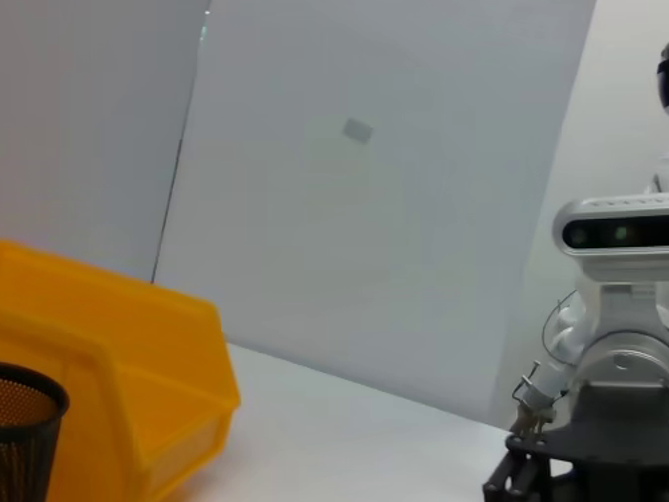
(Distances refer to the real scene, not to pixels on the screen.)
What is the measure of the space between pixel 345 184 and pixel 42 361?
1.565 ft

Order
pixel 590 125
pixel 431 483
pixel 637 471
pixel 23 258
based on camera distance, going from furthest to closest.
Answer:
pixel 590 125, pixel 431 483, pixel 23 258, pixel 637 471

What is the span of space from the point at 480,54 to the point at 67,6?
406 mm

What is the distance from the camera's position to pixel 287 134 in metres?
0.881

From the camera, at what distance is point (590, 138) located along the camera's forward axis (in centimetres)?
256.5

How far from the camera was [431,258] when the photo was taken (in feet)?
2.842

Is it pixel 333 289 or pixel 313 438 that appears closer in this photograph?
pixel 313 438

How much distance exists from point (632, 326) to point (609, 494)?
0.381ft

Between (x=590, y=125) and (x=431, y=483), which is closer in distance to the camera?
(x=431, y=483)

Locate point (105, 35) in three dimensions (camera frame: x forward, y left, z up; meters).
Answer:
(0.713, 0.203, 0.191)

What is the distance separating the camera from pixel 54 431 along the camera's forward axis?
0.374 metres

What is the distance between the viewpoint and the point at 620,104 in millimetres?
2537

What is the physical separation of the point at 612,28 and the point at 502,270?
6.342 ft

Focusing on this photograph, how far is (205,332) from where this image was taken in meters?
0.559

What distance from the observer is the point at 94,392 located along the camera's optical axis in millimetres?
446

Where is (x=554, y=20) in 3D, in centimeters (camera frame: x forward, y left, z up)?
(81.5, -21.6, 22.7)

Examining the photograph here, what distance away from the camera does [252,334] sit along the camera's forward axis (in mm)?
914
